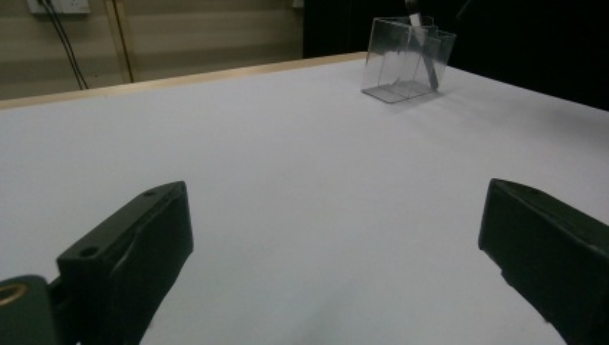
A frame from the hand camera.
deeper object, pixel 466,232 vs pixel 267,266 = Pixel 466,232
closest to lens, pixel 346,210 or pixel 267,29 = Pixel 346,210
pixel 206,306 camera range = 0.169 m
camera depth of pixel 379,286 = 0.189 m
